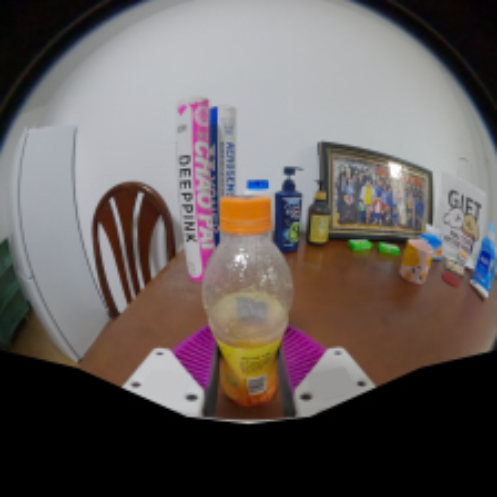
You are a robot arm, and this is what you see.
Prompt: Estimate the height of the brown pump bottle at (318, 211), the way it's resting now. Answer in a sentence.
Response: In this pose, the height of the brown pump bottle at (318, 211) is 17.4 centimetres.

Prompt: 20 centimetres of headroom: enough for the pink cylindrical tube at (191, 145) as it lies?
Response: no

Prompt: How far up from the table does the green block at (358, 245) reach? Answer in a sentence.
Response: The green block at (358, 245) stands 2.6 centimetres high.

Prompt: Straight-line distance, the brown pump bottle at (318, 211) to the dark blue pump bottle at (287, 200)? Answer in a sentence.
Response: The vector from the brown pump bottle at (318, 211) to the dark blue pump bottle at (287, 200) has a length of 12.4 centimetres.

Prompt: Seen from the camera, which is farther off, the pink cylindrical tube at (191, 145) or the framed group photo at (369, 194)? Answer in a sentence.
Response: Between the framed group photo at (369, 194) and the pink cylindrical tube at (191, 145), the one that lies farther from the camera is the framed group photo.

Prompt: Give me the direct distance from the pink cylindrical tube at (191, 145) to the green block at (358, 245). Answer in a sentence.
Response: The distance of the pink cylindrical tube at (191, 145) from the green block at (358, 245) is about 55.9 centimetres.

